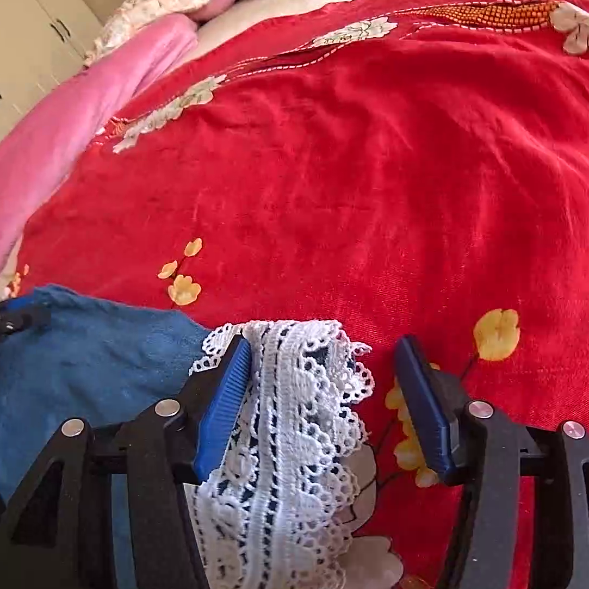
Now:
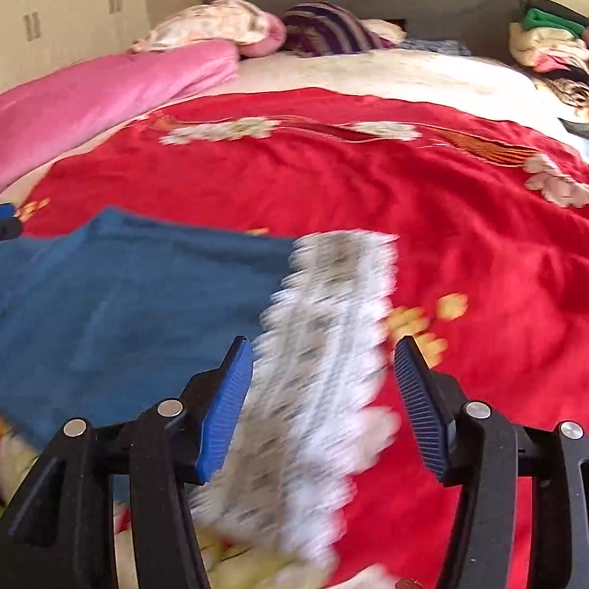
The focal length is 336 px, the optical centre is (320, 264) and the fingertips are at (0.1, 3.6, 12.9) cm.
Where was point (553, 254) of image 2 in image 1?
out of view
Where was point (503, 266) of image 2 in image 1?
[579, 203]
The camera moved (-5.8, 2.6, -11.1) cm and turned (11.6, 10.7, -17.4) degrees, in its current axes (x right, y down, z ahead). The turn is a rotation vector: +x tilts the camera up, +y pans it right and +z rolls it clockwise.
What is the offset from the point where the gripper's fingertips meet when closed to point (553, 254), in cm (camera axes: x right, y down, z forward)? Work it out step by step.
Same point in image 1: out of view, so can't triangulate
Depth by eye ≈ 23.7 cm
Right of the camera ≈ 19.9 cm
Down from the camera ≈ -0.9 cm
Offset = (right, down, depth) − fingertips = (19.9, -0.9, 23.7) − (0.1, 3.6, 12.9) = (19.8, -4.5, 10.8) cm
Would closing now pinch that exact spot? no
